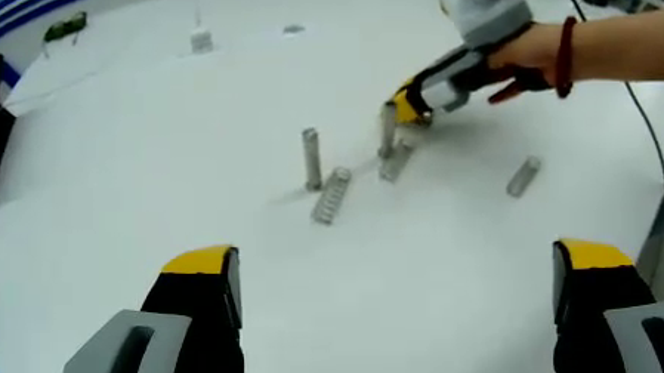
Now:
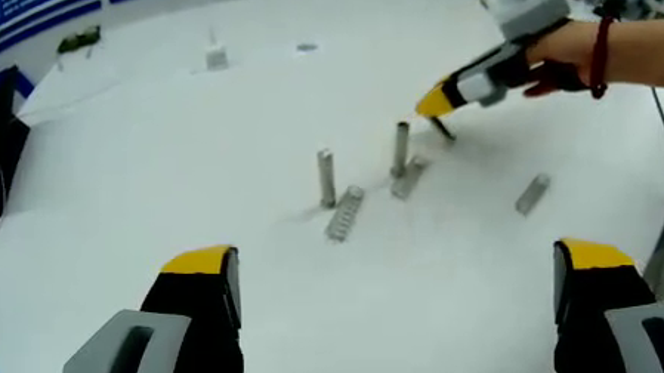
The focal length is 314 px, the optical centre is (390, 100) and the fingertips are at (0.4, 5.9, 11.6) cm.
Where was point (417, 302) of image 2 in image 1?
[408, 289]
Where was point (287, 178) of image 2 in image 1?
[272, 160]
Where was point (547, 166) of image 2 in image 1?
[538, 149]
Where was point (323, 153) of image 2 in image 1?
[308, 132]
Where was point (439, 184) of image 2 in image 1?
[429, 166]
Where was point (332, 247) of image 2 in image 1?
[319, 232]
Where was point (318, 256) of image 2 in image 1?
[306, 241]
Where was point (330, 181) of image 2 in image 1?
[316, 162]
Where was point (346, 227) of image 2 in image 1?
[332, 210]
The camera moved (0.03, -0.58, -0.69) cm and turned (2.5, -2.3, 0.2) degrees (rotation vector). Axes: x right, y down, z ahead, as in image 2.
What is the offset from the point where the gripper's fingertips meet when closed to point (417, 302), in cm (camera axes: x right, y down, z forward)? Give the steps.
Same point in image 1: (408, 289)
Lens distortion: too large to triangulate
Depth ≈ 18.7 cm
Right of the camera ≈ 1.9 cm
Down from the camera ≈ 14.1 cm
Offset = (right, down, depth) - fingertips = (1.9, 14.1, 18.7) - (0.4, 5.9, 11.6) = (1.5, 8.2, 7.1) cm
Would closing now pinch that exact spot? no
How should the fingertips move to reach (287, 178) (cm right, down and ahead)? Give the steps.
Same point in image 1: (272, 160)
Lens distortion: small
With the camera's turn undone = (272, 160) rotated by (-2.5, 2.3, -0.2) degrees = (285, 174)
Parallax in y = 174 - 178 = -4 px, too small to triangulate
Depth ≈ 28.6 cm
Right of the camera ≈ -10.0 cm
Down from the camera ≈ 7.5 cm
Offset = (right, down, depth) - fingertips = (-10.0, 7.5, 28.6) - (0.4, 5.9, 11.6) = (-10.4, 1.6, 17.0) cm
Would closing now pinch that exact spot? no
